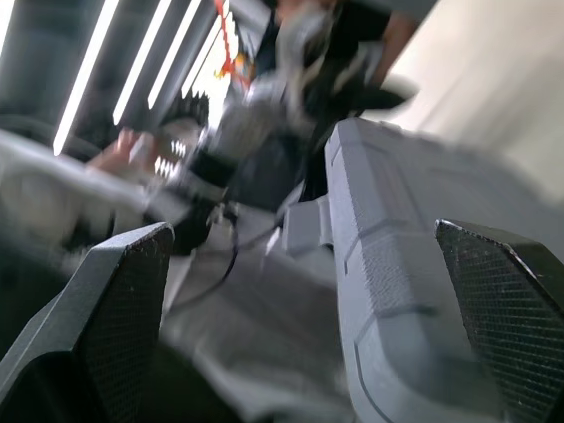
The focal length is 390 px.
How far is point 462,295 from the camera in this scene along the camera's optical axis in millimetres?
92

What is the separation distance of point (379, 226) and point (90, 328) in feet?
0.351

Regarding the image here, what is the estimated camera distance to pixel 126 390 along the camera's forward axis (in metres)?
0.072

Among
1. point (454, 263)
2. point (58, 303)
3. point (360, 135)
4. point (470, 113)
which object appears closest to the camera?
point (58, 303)

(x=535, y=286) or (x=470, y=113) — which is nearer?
(x=535, y=286)

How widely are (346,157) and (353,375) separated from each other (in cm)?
12.4

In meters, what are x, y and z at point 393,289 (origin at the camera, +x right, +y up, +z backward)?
(0.032, -0.023, -0.115)

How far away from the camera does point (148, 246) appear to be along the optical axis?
8.7 centimetres

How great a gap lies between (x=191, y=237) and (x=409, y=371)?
1.233 feet

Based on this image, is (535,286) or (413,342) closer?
(535,286)

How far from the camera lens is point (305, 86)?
0.343m

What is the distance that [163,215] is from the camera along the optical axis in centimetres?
42.2

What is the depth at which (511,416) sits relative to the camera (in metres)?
0.076

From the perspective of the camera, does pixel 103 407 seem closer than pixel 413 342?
Yes

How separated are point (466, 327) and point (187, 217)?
37.4cm

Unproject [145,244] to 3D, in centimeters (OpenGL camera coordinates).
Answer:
(-3.0, -0.7, -8.5)

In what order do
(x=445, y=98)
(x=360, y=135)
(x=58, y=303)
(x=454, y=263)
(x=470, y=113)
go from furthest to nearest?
(x=445, y=98) → (x=470, y=113) → (x=360, y=135) → (x=454, y=263) → (x=58, y=303)

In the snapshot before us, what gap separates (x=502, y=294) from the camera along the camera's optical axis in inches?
2.99

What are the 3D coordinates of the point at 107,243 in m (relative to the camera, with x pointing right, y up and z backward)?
(-0.037, -0.007, -0.081)

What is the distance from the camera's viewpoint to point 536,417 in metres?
0.067

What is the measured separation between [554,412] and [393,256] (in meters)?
0.065

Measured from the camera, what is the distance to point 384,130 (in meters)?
0.268

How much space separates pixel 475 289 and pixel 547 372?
0.92 inches
